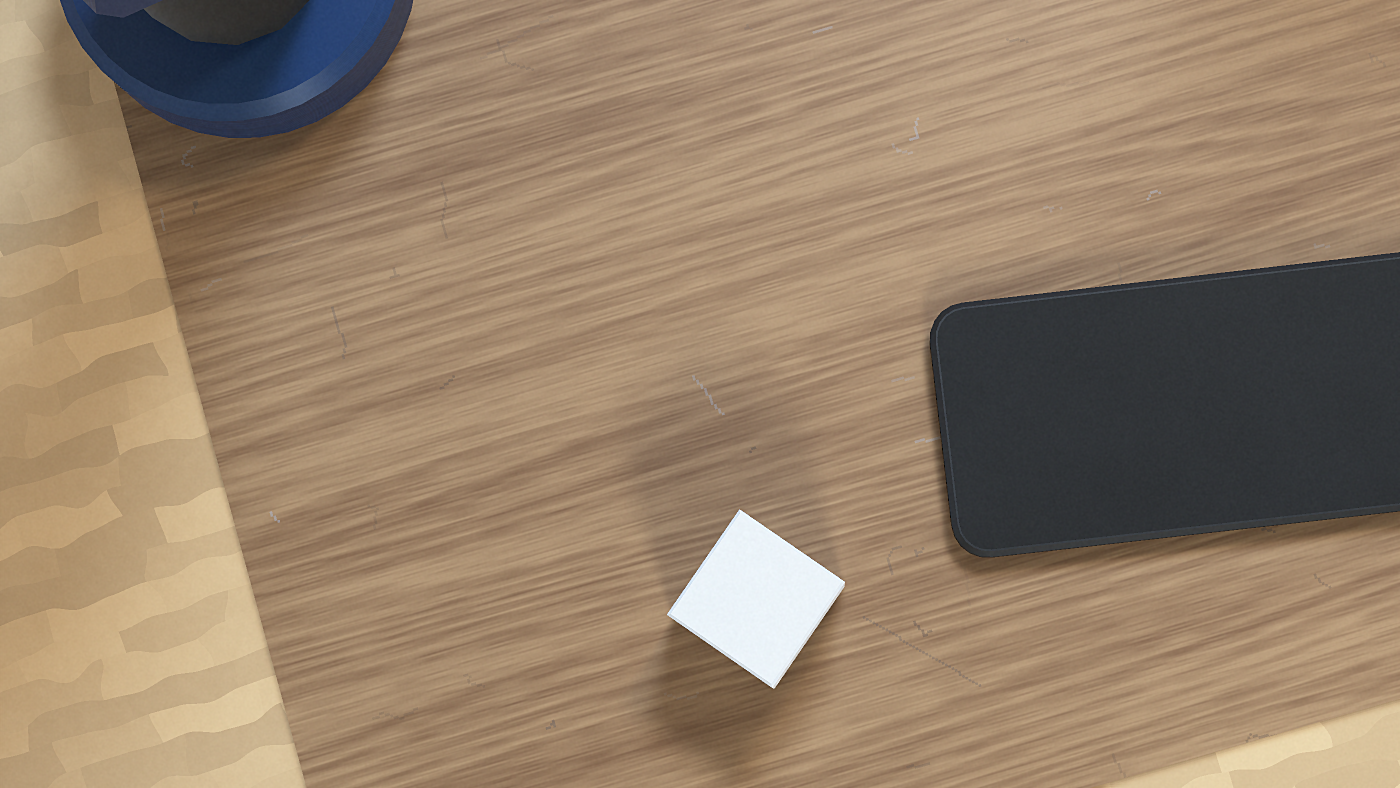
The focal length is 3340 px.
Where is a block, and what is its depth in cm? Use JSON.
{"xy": [756, 599], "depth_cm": 88.7}
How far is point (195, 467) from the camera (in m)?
0.932
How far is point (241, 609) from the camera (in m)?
0.928
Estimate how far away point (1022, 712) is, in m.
0.915
